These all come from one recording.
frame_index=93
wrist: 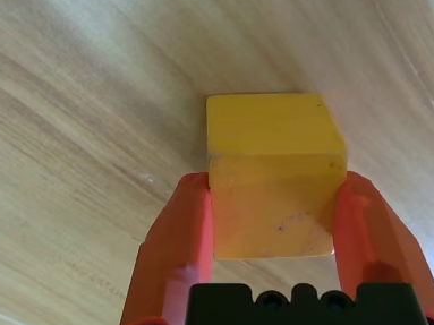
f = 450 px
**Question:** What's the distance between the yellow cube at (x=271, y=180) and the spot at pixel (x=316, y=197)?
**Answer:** About 15 mm

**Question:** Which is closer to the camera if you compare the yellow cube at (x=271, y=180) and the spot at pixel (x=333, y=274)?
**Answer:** The yellow cube at (x=271, y=180)

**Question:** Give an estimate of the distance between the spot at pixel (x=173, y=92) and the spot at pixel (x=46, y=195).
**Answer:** About 63 mm

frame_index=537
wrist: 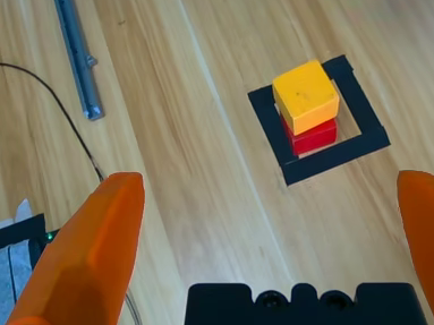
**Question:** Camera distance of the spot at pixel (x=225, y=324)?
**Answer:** About 76 mm

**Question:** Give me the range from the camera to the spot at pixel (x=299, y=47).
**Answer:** About 441 mm

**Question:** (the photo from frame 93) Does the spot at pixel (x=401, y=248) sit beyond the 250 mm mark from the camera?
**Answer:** No

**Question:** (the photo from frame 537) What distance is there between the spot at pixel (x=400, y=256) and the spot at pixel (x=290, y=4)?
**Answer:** About 274 mm

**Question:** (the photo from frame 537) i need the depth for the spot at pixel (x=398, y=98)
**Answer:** About 405 mm

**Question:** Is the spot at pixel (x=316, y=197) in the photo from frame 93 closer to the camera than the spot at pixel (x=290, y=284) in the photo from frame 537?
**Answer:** Yes

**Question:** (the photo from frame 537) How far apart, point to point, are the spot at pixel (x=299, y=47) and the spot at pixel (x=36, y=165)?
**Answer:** About 290 mm

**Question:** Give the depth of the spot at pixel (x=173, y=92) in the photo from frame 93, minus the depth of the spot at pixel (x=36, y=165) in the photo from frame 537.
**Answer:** -310 mm

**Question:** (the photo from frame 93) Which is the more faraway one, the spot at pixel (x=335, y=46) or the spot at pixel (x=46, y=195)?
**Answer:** The spot at pixel (x=46, y=195)

